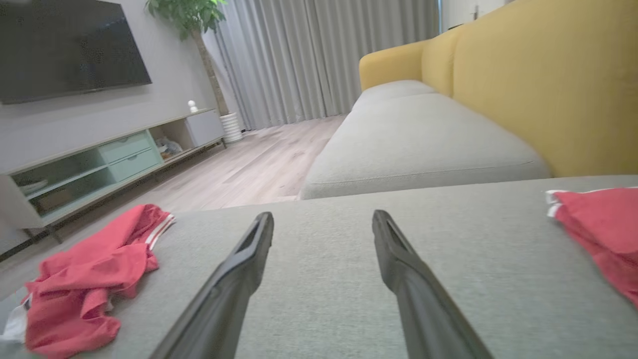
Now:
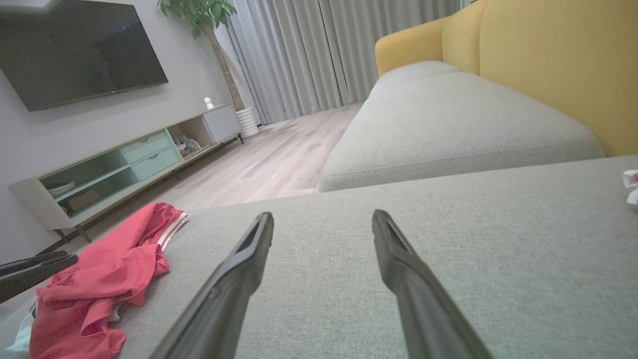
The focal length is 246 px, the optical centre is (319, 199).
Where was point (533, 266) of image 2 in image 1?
[468, 263]
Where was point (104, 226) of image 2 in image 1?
[76, 226]
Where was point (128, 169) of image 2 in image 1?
[105, 169]
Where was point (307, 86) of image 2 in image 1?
[292, 95]
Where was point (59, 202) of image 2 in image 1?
[30, 200]
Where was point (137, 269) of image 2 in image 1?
[128, 265]
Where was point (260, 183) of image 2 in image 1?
[242, 188]
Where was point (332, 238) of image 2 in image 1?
[311, 239]
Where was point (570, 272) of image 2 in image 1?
[495, 268]
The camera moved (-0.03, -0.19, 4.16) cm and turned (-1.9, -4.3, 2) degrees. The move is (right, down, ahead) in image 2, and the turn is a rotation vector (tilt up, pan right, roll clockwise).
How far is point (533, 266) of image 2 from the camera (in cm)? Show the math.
Match in image 1: (468, 263)
Lens distortion: too large to triangulate
Depth by eye ≈ 17.4 cm
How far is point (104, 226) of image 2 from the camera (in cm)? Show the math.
Match in image 1: (76, 226)
Lens distortion: too large to triangulate
Depth by eye ≈ 177.1 cm
